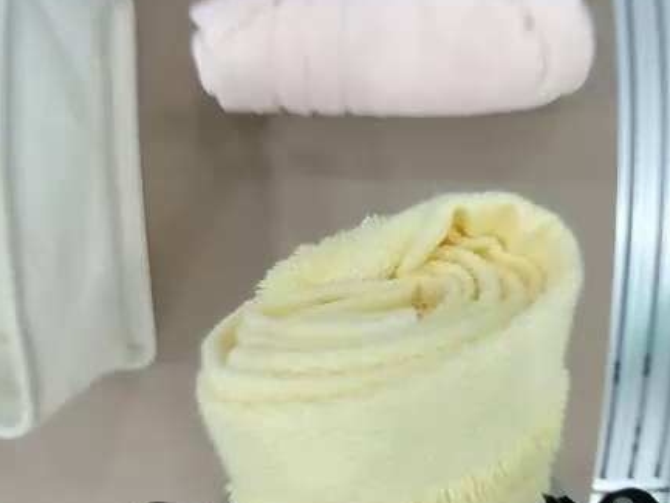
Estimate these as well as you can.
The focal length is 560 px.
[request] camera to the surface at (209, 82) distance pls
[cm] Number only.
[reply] 30.5
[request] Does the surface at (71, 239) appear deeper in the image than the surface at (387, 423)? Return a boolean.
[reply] true
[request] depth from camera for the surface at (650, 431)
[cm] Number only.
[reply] 44.9
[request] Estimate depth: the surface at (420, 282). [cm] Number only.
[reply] 9.9
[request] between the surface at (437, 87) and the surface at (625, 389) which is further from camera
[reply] surface at (625, 389)
